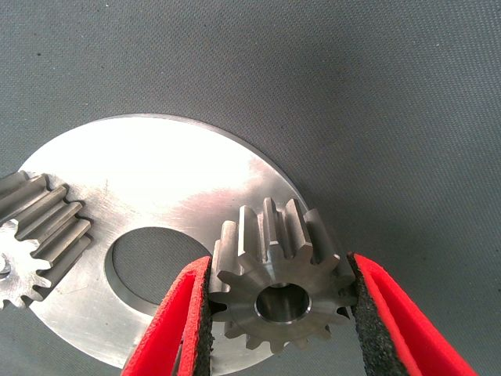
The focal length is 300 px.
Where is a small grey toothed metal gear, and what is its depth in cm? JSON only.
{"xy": [280, 280], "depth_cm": 7.8}
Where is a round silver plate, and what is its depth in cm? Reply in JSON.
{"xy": [178, 174], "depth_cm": 10.7}
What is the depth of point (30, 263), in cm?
9.1
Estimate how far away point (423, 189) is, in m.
0.117
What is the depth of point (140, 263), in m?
0.134
